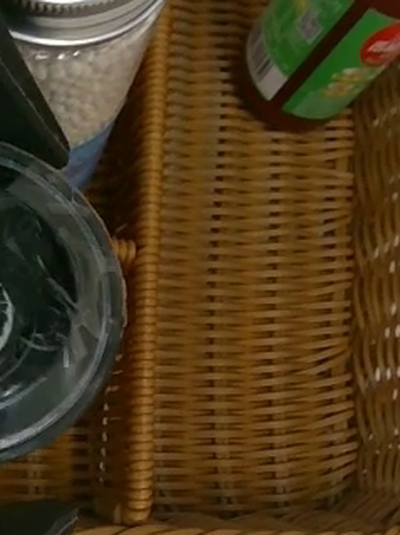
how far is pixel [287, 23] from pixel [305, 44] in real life Roughly 1.1 cm
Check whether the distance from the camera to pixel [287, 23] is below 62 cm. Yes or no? Yes
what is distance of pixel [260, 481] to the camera Roughly 26.2 cm
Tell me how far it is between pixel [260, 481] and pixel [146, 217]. Roughly 11.9 cm
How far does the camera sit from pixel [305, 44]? Roughly 26.0 cm
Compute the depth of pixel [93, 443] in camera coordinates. Roughly 24.1 cm
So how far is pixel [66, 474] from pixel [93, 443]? Roughly 1.5 cm
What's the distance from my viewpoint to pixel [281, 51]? Roughly 27.1 cm
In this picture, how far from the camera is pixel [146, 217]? Roughly 22.0 cm
